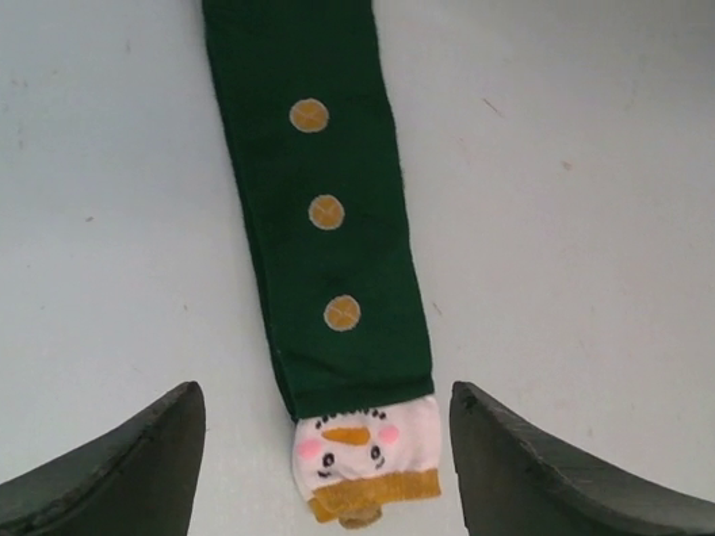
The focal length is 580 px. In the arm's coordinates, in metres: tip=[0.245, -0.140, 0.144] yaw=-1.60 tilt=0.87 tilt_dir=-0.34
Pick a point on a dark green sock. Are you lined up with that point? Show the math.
Dark green sock: pixel (294, 61)
Where the gripper would land if lowered straight down: (231, 347)
Gap right in the image ≈ 0.028 m
Gap up in the image ≈ 0.131 m
Image right, in the arm's axes = (cos(yaw), sin(yaw)) = (cos(-1.60), sin(-1.60)) = (-0.029, -1.000)
Image up, in the arm's axes = (-sin(yaw), cos(yaw)) = (1.000, -0.029)
Move = gap right × image right + gap up × image up = 0.028 × (-0.029, -1.000) + 0.131 × (1.000, -0.029) = (0.130, -0.032) m
Target = tip + move = (0.245, -0.140) + (0.130, -0.032) = (0.375, -0.172) m
Length of the move = √(0.130² + (-0.032)²) = 0.134 m
Lined up (within 0.02 m)? 0.134 ≥ 0.02, so no
